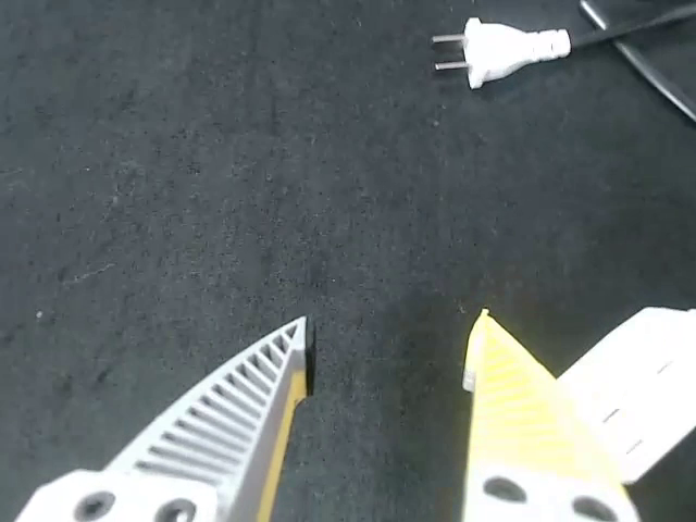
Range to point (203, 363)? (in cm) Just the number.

17.8

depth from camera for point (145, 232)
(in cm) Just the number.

19.3

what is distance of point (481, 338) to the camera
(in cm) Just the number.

10.7

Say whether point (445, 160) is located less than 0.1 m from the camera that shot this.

no

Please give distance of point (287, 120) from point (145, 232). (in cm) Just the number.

7.2

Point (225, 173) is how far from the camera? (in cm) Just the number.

19.6

